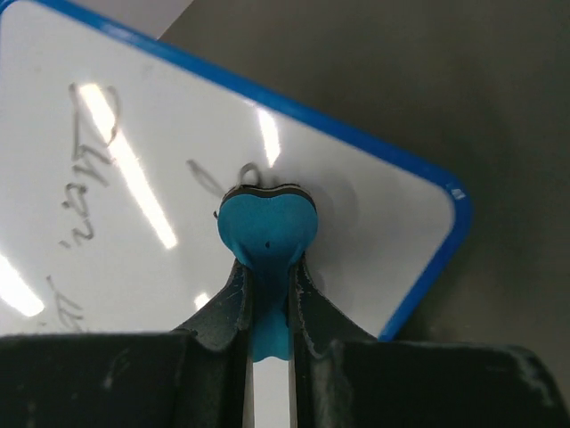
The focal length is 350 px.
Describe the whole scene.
A whiteboard with a blue border lies at an angle on a dark surface, with dark handwritten marks and bright light reflections on it. A black gripper reaches in from the bottom of the view, holding a blue object with a dark layer at its far end, probably a whiteboard eraser.
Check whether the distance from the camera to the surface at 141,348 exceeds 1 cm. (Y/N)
Y
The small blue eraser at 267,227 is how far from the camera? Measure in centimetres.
About 13.0 cm from the camera.
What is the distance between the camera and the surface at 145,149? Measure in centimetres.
14.5 cm.
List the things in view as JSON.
["whiteboard with blue border", "dark handwritten marks", "blue eraser-like object", "black gripper", "dark surface", "light reflections"]
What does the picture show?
A dark gripper holds a blue object, which looks like an eraser, over a blue-edged whiteboard with dark writing on it.
